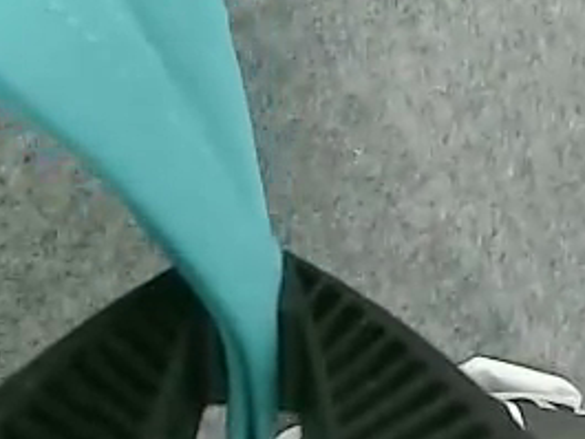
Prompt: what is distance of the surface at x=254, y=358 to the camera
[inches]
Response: 4.8 inches.

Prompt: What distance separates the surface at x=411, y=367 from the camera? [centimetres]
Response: 11.1 centimetres.

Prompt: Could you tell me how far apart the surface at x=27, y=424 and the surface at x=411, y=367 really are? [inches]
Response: 1.6 inches.

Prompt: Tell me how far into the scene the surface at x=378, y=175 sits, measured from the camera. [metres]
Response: 0.354 metres.

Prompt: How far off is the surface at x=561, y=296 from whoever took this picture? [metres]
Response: 0.432 metres.

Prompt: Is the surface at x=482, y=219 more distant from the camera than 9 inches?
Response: Yes.

